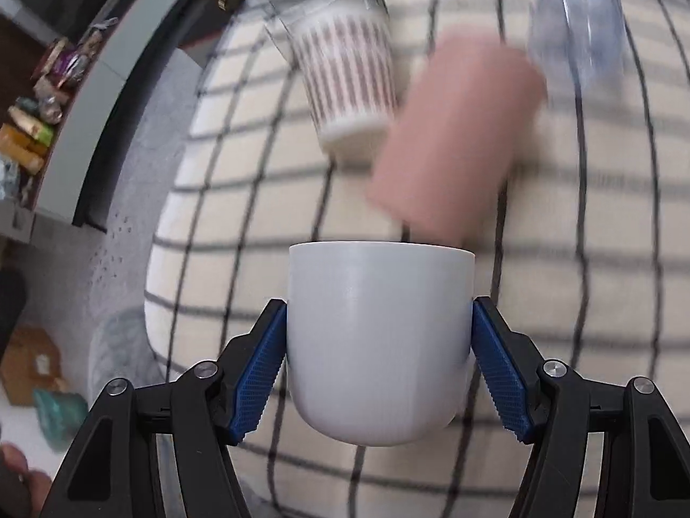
### Would it be incorrect to say the white cup at (378, 343) sits farther from the lens than the patterned paper cup at (347, 76)?
yes

### In a camera frame with z pointing forward, is the z-offset from the pink cup at (455, 124) to the white cup at (378, 343) positive or negative?
negative

### If this image were projected onto a thin translucent screen, which side of the patterned paper cup at (347, 76) would the pink cup at (455, 124) seem to be on, right or left, to someone standing behind the screen?
left

### If a loop walks image rows from top to bottom, which of the white cup at (378, 343) or the pink cup at (455, 124) does it hit first?
the pink cup

### If the camera image were flipped horizontally, on which side of the pink cup at (455, 124) would the patterned paper cup at (347, 76) appear, left or right?
right

